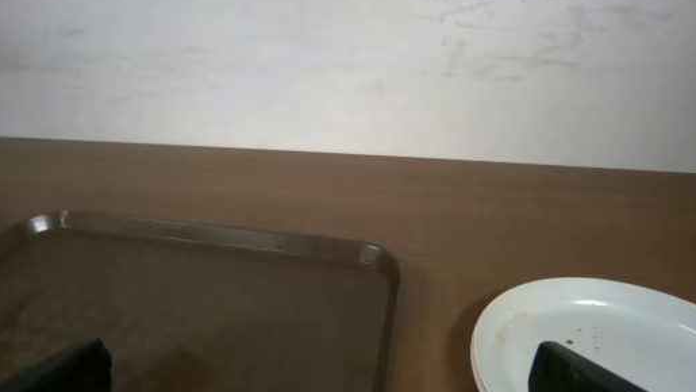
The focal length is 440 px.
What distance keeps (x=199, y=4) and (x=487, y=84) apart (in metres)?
0.388

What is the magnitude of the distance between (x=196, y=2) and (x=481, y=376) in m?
0.552

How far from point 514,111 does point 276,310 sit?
1.295 ft

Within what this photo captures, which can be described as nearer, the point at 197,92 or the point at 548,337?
the point at 548,337

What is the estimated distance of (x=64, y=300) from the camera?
0.359 m

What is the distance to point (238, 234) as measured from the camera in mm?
433

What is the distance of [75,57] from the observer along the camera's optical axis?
25.26 inches

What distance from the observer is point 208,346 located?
0.317m

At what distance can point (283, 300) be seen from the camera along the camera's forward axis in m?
0.363

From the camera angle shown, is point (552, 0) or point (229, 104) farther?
point (229, 104)

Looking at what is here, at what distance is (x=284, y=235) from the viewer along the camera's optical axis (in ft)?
1.397

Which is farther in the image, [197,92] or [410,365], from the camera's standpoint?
[197,92]

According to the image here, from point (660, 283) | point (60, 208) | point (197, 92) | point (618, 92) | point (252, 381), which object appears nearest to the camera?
point (252, 381)

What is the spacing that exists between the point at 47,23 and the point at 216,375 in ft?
2.024

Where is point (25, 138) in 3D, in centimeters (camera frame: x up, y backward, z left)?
(10.1, -72.8, 56.8)

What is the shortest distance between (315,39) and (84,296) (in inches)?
15.77

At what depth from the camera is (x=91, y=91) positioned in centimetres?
66.6

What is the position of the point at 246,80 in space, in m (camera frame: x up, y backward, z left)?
(0.163, -0.613, 0.144)

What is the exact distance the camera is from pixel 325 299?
1.198 feet

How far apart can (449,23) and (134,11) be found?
42.5cm

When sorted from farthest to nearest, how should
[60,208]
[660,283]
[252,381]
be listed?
[60,208] > [660,283] > [252,381]

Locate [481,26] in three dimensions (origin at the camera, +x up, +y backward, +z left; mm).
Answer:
(198, -525, -155)

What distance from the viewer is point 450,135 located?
597mm
